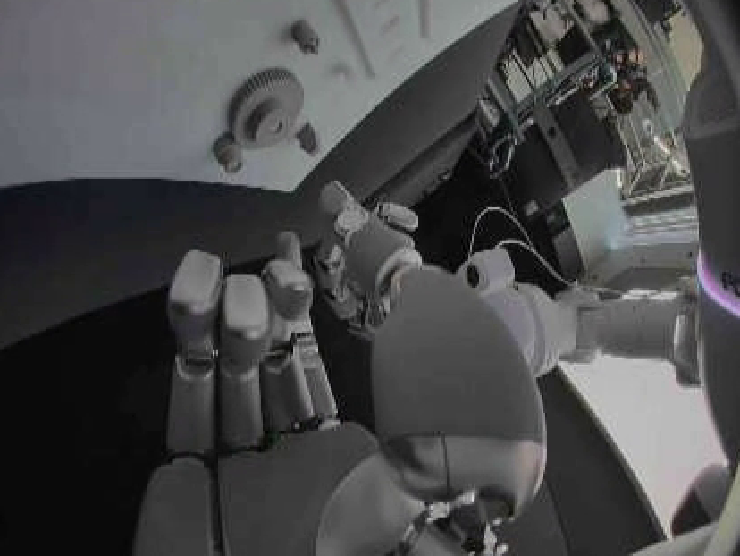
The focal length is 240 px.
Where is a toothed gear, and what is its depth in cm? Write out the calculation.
Pixel: (265, 113)
Edge pixels: (266, 70), (266, 145)
Size in the image = 145 - 70 = 75 px
Physical size: about 4.5 cm
Depth = focal length * physical size / size in the image = 240 * 4.5 / 75 = 14.4 cm
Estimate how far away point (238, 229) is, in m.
0.332
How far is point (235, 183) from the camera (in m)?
0.221
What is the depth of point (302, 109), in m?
0.193
